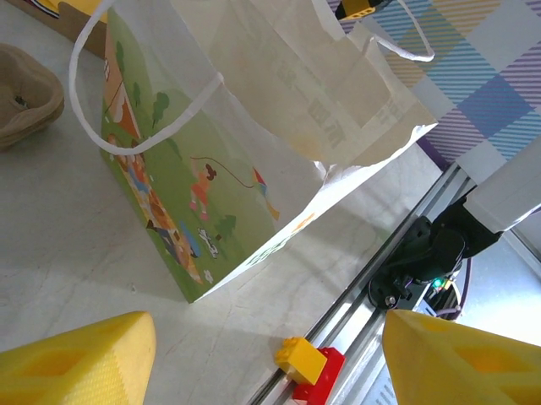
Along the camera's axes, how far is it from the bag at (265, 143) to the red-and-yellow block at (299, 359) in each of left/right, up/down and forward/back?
right 3.5 cm; down 19.1 cm; forward 18.6 cm

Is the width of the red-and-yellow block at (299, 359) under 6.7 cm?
yep

